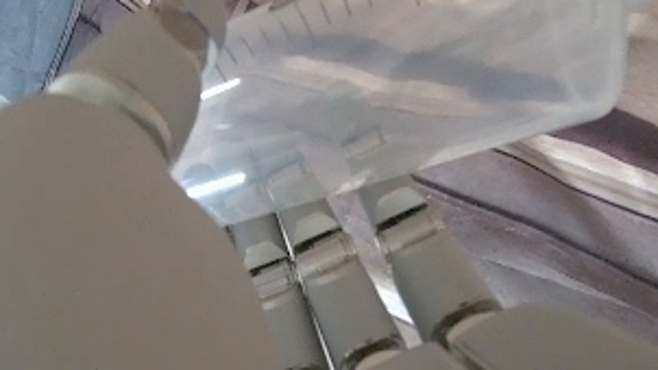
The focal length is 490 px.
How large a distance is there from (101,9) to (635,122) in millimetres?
681

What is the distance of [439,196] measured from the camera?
0.492m

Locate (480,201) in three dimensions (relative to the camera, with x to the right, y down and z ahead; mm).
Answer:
(138, 18, 485)

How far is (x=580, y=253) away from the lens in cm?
47.0

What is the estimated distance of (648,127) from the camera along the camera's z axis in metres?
0.473

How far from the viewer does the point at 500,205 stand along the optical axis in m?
0.483

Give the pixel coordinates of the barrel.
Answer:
[447,29]

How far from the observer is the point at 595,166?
0.482 m

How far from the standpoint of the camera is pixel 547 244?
47.1 centimetres

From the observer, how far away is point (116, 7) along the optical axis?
0.717 meters

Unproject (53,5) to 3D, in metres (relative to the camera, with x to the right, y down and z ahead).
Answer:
(-0.434, -0.257, 0.761)

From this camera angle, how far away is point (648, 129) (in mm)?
473

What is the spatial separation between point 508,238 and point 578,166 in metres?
0.084
